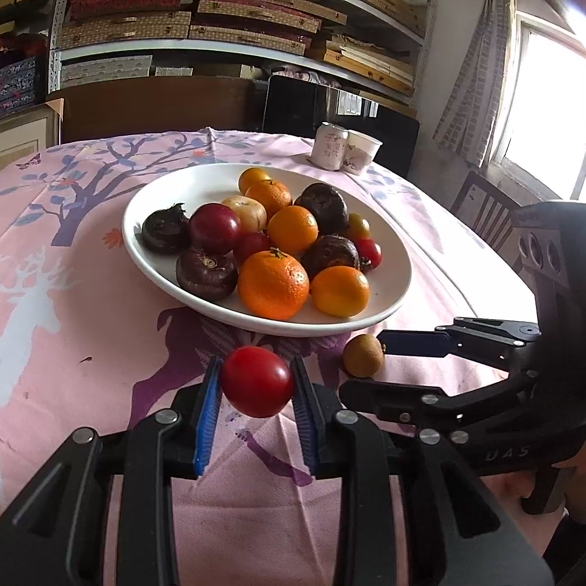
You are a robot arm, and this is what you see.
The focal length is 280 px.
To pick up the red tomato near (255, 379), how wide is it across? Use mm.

31 mm

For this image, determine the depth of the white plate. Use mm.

290 mm

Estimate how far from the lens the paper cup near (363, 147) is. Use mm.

459 mm

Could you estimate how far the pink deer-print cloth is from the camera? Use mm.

145 mm

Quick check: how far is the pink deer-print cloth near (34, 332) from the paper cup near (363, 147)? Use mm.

576 mm

